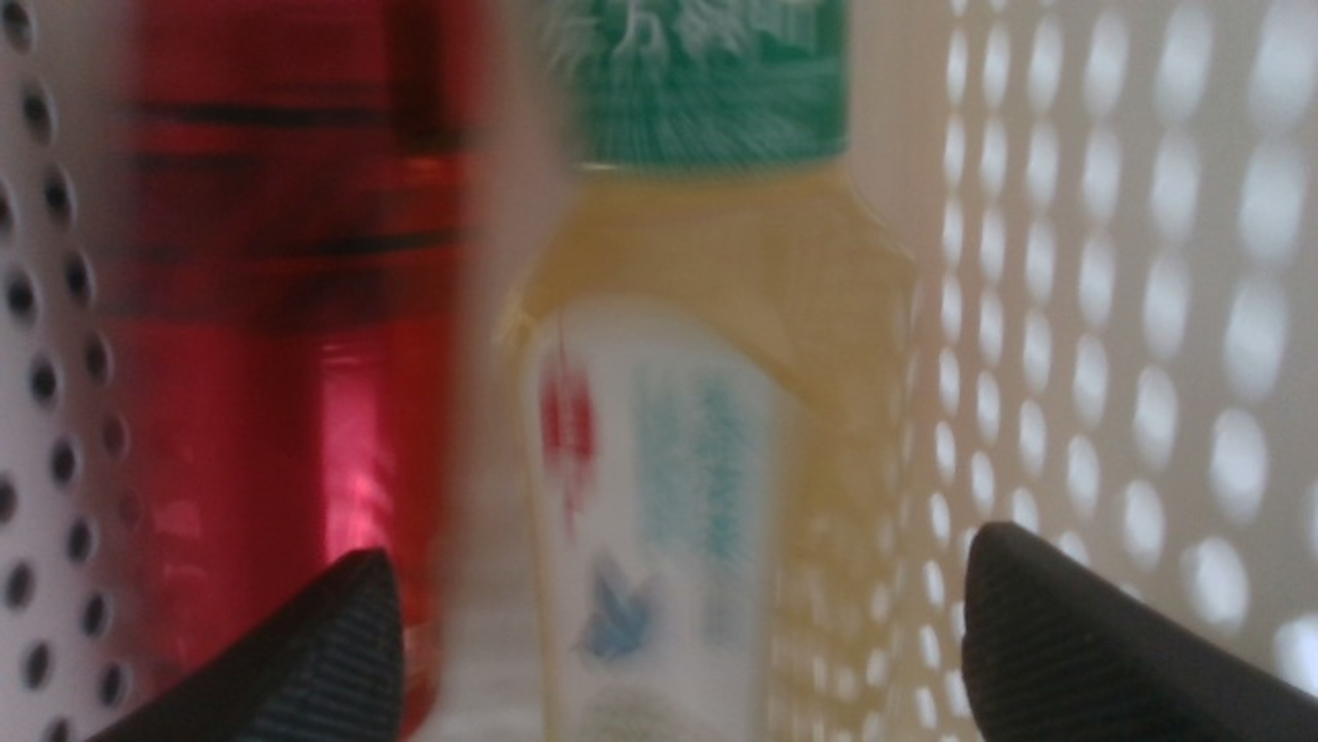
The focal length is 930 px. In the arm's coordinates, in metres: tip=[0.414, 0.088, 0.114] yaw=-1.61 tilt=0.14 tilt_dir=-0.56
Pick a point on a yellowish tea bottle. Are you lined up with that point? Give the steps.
Yellowish tea bottle: pixel (701, 372)
Going straight down, the gripper lands at: (655, 442)
Error right in the picture ≈ 0.010 m
Error up in the picture ≈ 0.013 m
Picture right, in the arm's axes = (cos(yaw), sin(yaw)) = (cos(-1.61), sin(-1.61)) = (-0.039, -0.999)
Picture up, in the arm's axes = (-sin(yaw), cos(yaw)) = (0.999, -0.039)
Move = error right × picture right + error up × picture up = 0.010 × (-0.039, -0.999) + 0.013 × (0.999, -0.039) = (0.013, -0.010) m
New position = tip + move = (0.414, 0.088) + (0.013, -0.010) = (0.427, 0.078) m
Length of the move = √(0.013² + (-0.010)²) = 0.016 m
Lined up (within 0.02 m)? 0.016 < 0.02, so yes
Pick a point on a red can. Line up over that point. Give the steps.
Red can: pixel (289, 310)
Going straight down, the gripper lands at: (655, 442)
Error right in the picture ≈ -0.070 m
Error up in the picture ≈ 0.028 m
Picture right, in the arm's axes = (cos(yaw), sin(yaw)) = (cos(-1.61), sin(-1.61)) = (-0.039, -0.999)
Picture up, in the arm's axes = (-sin(yaw), cos(yaw)) = (0.999, -0.039)
Move = error right × picture right + error up × picture up = -0.070 × (-0.039, -0.999) + 0.028 × (0.999, -0.039) = (0.031, 0.069) m
New position = tip + move = (0.414, 0.088) + (0.031, 0.069) = (0.445, 0.157) m
Length of the move = √(0.031² + 0.069²) = 0.076 m
Lined up before the move (within 0.02 m)? 0.076 ≥ 0.02, so no
